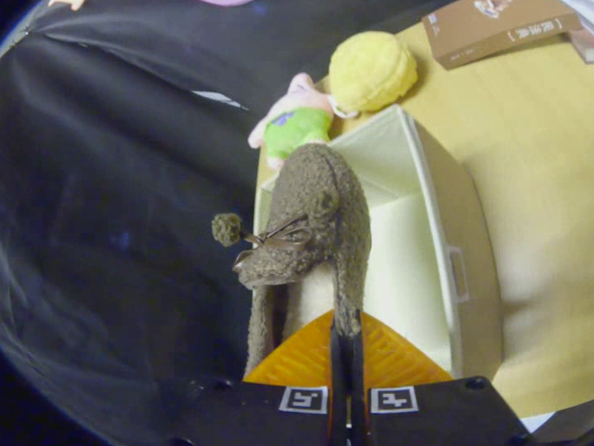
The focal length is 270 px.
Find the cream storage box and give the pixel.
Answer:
(432,232)

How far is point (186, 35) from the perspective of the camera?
585 millimetres

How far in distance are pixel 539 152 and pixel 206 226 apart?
76.9 cm

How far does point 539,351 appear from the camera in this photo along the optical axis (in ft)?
0.529

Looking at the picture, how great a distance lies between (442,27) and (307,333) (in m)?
0.546

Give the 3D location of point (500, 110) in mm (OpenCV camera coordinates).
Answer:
(266, -177, 259)

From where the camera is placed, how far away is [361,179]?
299mm

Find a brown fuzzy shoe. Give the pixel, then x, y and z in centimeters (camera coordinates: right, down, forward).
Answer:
(313, 224), at (0.8, 0.1, 13.2)

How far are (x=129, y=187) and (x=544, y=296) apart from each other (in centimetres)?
83.9

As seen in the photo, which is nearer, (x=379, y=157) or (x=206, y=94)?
(x=379, y=157)

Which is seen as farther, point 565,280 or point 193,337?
point 193,337

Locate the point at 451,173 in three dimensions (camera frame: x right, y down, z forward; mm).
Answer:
(135, -51, 207)

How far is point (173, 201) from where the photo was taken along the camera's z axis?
70.0cm

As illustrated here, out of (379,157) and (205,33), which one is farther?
(205,33)

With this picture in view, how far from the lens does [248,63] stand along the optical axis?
2.362 feet

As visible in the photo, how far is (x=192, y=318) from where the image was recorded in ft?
2.078

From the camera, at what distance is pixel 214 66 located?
2.372 feet

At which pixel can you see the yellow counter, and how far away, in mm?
[560,175], 189 mm

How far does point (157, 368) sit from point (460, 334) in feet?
2.221

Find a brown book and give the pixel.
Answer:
(499, 21)

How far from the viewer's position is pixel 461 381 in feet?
0.194

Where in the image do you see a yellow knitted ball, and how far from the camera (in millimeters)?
(372, 69), 343 millimeters

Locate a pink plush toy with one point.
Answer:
[294,124]
